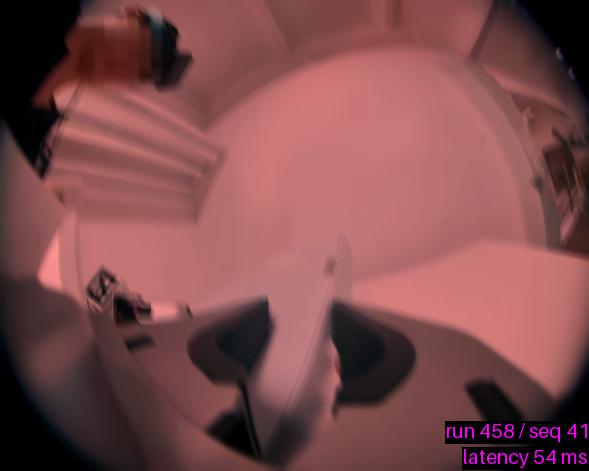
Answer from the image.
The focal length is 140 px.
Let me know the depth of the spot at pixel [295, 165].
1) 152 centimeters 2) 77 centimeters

2

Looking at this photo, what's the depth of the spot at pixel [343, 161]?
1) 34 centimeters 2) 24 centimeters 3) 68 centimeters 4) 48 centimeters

3

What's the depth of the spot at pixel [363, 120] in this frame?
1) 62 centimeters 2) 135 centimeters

1

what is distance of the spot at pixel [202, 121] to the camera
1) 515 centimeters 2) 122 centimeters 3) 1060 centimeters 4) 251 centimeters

2

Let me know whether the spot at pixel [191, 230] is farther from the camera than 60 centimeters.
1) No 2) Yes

2

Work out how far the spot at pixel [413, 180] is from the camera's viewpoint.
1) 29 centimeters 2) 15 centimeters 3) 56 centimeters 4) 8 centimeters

3

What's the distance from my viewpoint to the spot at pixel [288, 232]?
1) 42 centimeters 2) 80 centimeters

2

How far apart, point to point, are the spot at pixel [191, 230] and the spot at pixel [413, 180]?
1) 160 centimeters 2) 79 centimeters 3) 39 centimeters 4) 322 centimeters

1

